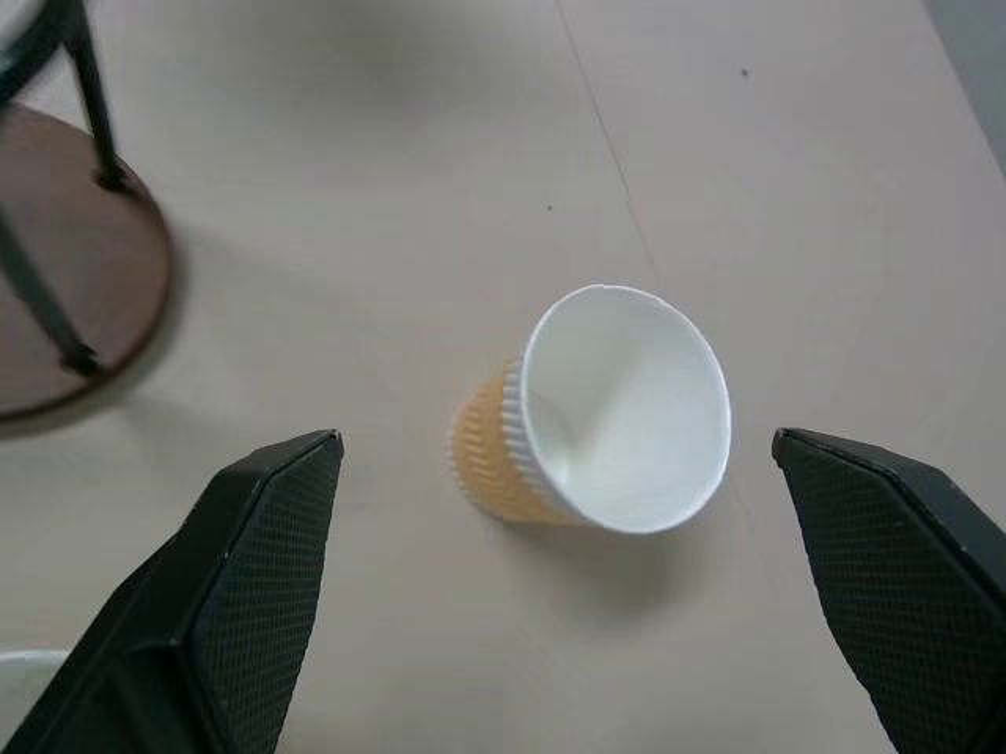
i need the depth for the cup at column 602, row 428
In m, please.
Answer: Approx. 0.252 m
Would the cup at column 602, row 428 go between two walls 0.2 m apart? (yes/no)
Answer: Yes
